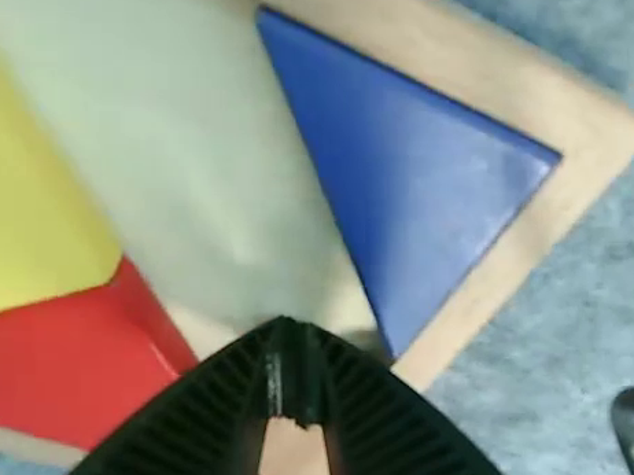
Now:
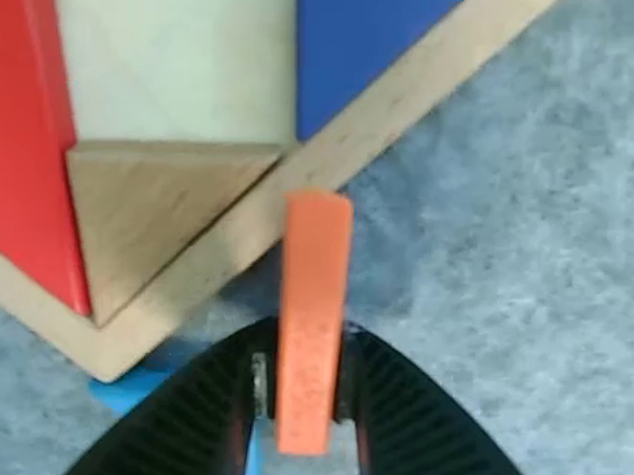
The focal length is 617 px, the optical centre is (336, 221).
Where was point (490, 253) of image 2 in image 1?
[583, 360]
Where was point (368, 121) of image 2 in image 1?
[449, 329]
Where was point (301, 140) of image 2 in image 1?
[395, 357]
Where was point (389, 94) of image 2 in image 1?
[460, 307]
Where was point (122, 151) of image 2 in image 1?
hidden
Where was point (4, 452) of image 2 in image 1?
out of view
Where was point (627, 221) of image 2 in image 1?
out of view
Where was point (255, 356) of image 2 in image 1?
on the gripper
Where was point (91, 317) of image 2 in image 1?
out of view
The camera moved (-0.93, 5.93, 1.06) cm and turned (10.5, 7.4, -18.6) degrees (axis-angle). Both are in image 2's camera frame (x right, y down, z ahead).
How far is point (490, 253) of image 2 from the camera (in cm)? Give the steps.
In image 1: (583, 360)
Lens distortion: small
Corrected for the turn = (583, 360) rotated by (-10.5, -7.4, 18.6) degrees = (433, 539)
Disparity in y = 539 - 253 = 286 px
Pixels from centre = 539 - 221 = 318 px
Depth = (focal length × move down - pixels from centre × move ahead) / disparity = (617 × 5.93 - 318 × 1.06) / 286 = (3658.81 - 337.08) / 286 = 3321.73 / 286 = 11.6 cm
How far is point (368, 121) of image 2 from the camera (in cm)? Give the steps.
In image 1: (449, 329)
Lens distortion: small
Corrected for the turn = (449, 329) rotated by (-10.5, -7.4, 18.6) degrees = (313, 466)
Disparity in y = 466 - 121 = 345 px
Pixels from centre = 466 - 221 = 245 px
Depth = (focal length × move down - pixels from centre × move ahead) / disparity = (617 × 5.93 - 245 × 1.06) / 345 = (3658.81 - 259.7) / 345 = 3399.11 / 345 = 9.9 cm
